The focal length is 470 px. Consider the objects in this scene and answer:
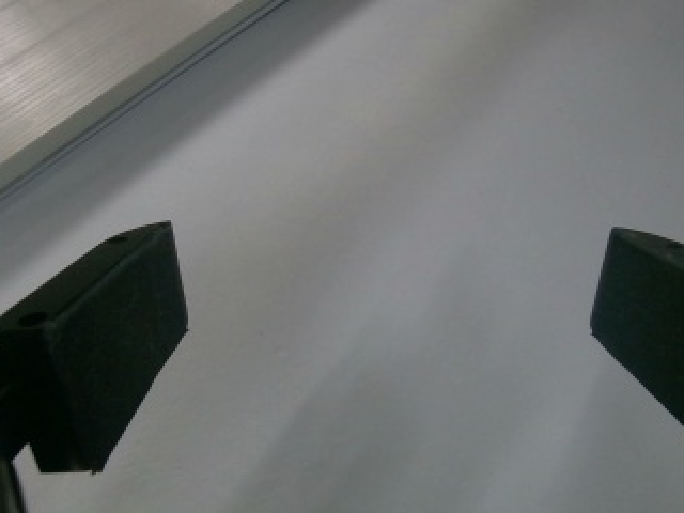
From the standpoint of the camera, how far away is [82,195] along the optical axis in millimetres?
203

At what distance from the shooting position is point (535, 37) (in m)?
0.23

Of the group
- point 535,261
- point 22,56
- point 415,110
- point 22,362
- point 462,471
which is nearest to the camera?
point 22,362

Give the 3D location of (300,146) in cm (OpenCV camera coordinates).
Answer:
(-1.8, -4.9, 20.7)

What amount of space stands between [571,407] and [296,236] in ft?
0.36

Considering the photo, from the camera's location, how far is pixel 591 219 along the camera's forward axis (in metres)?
0.17

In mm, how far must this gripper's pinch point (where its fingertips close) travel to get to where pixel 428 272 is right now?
59

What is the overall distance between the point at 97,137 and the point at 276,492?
18.1 cm

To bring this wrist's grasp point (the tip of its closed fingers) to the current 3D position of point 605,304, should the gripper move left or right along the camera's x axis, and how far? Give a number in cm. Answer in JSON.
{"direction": "right", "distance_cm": 4.0}

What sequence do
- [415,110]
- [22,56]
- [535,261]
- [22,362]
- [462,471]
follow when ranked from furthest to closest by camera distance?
[22,56]
[415,110]
[535,261]
[462,471]
[22,362]

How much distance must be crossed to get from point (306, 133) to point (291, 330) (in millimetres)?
96

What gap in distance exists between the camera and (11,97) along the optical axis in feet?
0.73

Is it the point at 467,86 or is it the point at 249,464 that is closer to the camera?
the point at 249,464

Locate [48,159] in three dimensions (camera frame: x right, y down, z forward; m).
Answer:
(-0.132, -0.044, 0.211)

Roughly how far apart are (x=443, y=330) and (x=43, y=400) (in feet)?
0.38

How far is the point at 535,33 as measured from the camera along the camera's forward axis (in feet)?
0.77

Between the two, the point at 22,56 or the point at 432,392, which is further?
the point at 22,56

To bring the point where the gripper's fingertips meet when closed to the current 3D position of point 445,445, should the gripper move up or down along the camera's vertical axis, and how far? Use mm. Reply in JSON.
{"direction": "down", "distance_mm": 54}

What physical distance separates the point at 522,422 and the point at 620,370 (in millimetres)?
37

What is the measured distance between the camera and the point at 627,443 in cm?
13.1

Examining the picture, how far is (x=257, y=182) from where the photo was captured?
198mm

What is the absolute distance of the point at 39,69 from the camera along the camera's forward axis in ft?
0.77

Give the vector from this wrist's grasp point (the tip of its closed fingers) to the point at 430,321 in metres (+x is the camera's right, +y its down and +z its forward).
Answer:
(0.017, 0.020, 0.046)

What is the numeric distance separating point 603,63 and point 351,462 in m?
0.21

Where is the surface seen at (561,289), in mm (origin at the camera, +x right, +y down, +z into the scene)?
(76, 12, 158)

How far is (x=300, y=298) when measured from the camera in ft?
0.55

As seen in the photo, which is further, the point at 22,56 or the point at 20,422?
the point at 22,56
